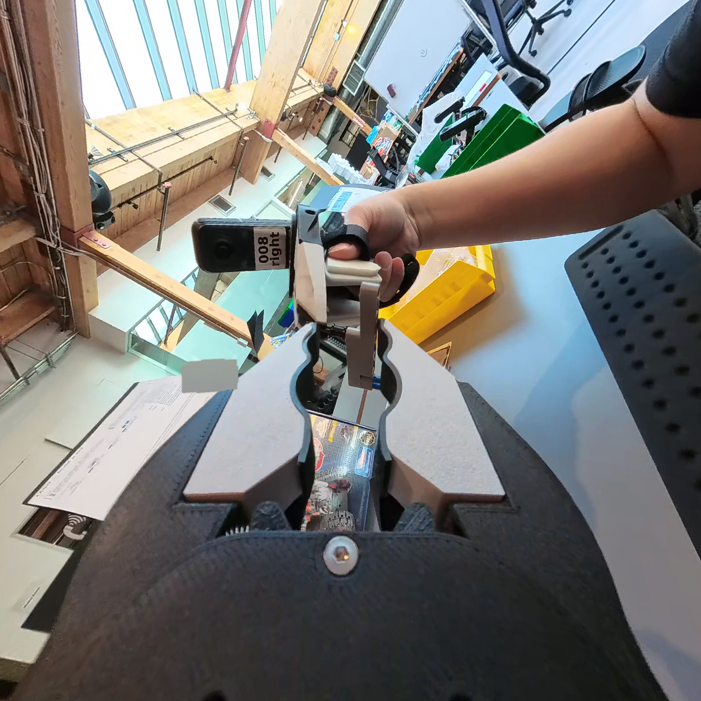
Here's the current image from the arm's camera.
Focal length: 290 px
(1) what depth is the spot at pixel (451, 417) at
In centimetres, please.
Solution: 8.2 centimetres
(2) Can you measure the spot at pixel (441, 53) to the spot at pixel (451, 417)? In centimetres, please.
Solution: 409.1 centimetres
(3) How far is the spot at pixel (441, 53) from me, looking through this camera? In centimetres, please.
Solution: 284.6 centimetres
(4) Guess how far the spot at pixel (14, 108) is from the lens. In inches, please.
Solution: 79.7 inches
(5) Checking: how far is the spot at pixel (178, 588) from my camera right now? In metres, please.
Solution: 0.046 metres
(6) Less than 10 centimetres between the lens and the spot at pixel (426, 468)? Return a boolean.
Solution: true
